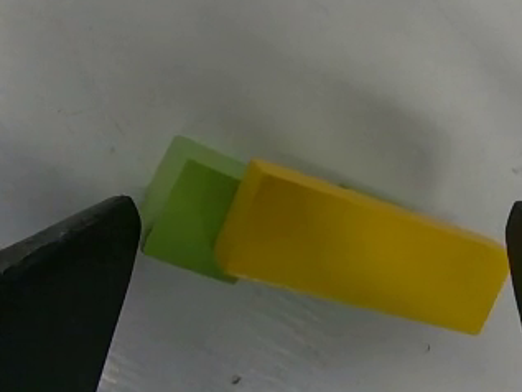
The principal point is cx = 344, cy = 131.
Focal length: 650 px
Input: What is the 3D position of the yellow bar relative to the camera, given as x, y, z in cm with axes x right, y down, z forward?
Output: [0.5, 2.8, 15.7]
